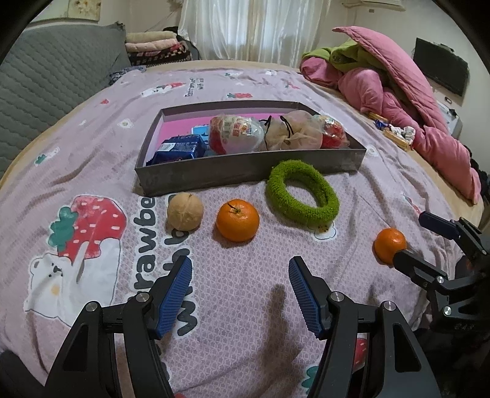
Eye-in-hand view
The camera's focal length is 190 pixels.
Would you say the walnut seen at [185, 211] is narrower than 8 centimeters? True or false? True.
i want the tray seen at [245, 171] where the walnut seen at [185, 211] is. how far left/right, up/down and forward/back in camera terms? 5.1 centimeters left; 4.3 centimeters down; 4.9 centimeters back.
